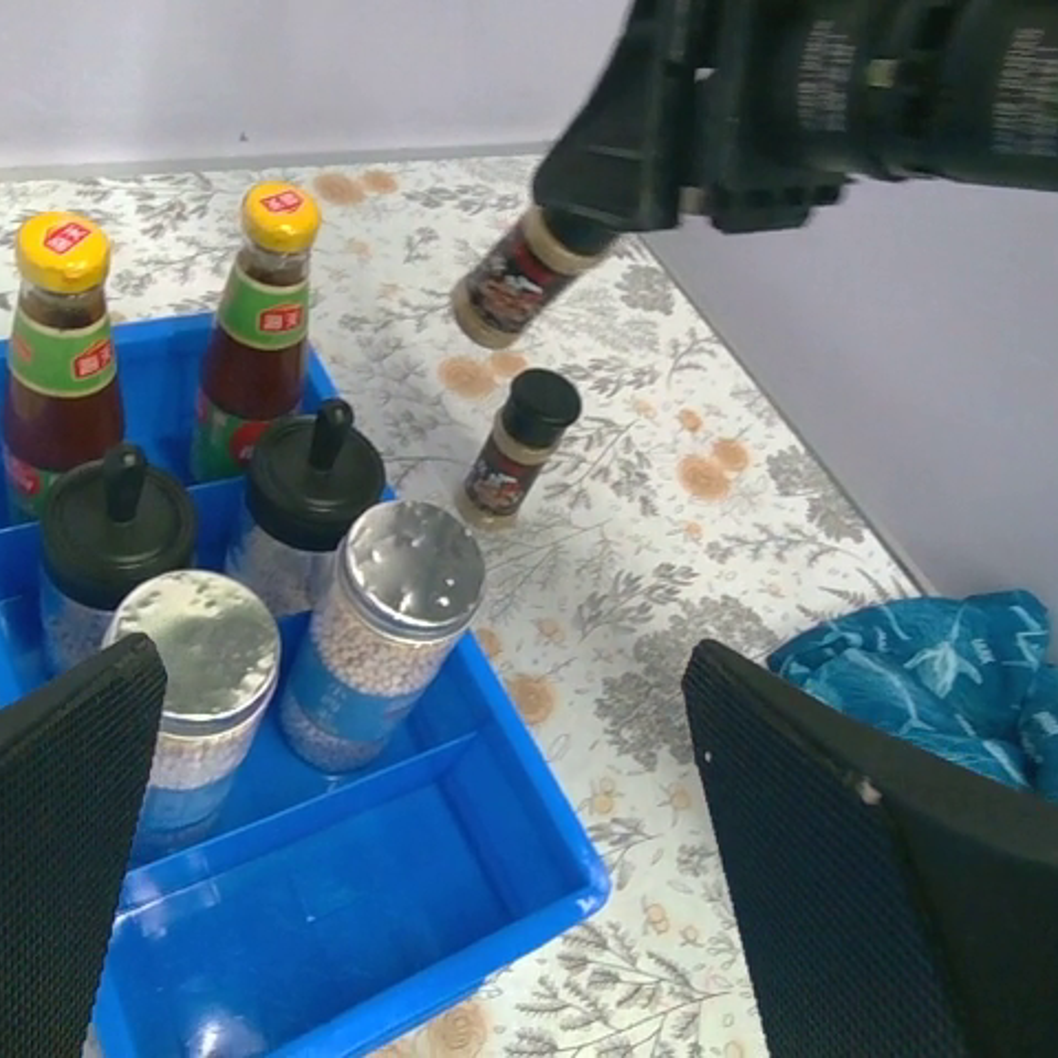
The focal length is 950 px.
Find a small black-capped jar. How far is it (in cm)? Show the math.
Position in the image: (115, 508)
Edge pixels: (41, 598), (171, 476)
Size in the image = √((171 − 41)² + (598 − 476)²) = 178 px
Real size ≈ 7.2 cm
Depth = focal length × real size / size in the image = 950 × 7.2 / 178 = 38.4 cm
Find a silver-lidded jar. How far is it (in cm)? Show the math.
Position in the image: (400, 600)
Edge pixels: (316, 606), (440, 668)
Size in the image = √((440 − 316)² + (668 − 606)²) = 139 px
Real size ≈ 5.5 cm
Depth = focal length × real size / size in the image = 950 × 5.5 / 139 = 37.6 cm
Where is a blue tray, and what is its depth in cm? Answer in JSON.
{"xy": [375, 882], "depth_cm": 44.0}
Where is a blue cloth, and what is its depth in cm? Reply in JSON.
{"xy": [933, 666], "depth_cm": 60.7}
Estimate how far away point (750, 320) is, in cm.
83.2
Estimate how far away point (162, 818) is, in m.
0.366
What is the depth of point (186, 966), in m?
0.396
